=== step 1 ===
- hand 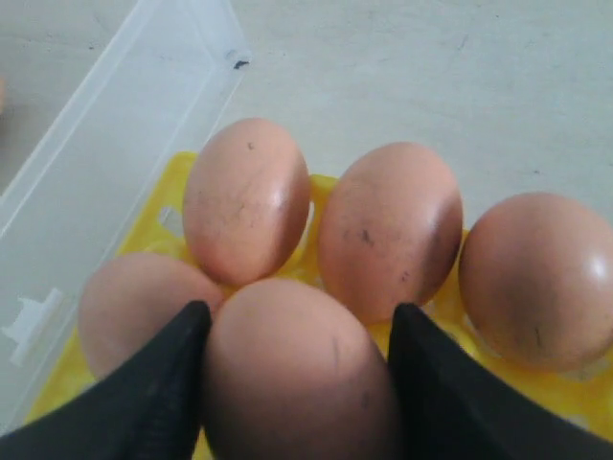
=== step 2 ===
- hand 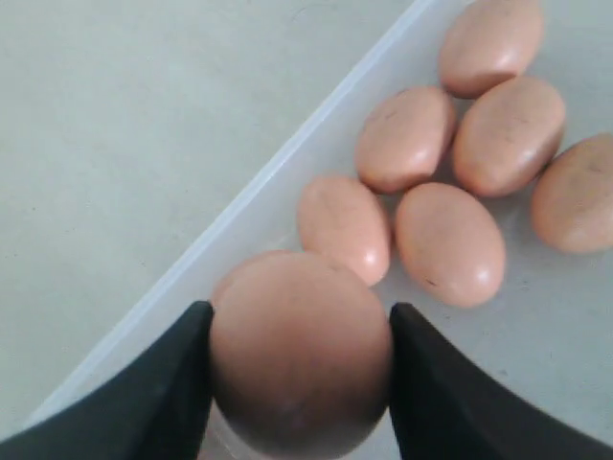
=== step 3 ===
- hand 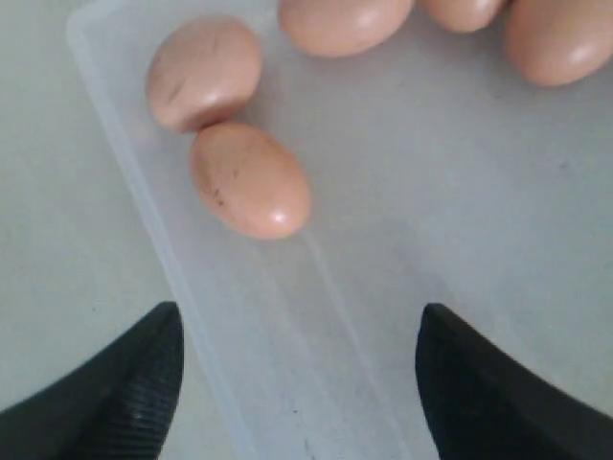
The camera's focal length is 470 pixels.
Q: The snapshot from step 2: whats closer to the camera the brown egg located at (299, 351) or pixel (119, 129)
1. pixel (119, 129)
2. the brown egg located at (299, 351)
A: 2.
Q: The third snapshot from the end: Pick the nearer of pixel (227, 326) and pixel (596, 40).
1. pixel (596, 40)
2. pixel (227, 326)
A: 2.
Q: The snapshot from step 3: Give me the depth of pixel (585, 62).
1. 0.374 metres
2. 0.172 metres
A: 2.
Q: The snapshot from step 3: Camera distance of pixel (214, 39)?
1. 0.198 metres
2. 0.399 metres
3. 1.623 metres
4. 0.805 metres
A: 1.
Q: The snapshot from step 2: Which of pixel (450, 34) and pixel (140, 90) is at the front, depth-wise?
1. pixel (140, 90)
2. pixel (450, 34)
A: 2.
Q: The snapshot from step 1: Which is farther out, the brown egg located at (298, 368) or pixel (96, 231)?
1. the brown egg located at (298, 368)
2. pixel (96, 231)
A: 2.
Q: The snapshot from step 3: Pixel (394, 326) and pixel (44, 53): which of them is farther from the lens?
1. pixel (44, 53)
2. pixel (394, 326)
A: 1.
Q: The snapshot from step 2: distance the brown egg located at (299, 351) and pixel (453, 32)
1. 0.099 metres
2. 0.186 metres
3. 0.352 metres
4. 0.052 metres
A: 2.
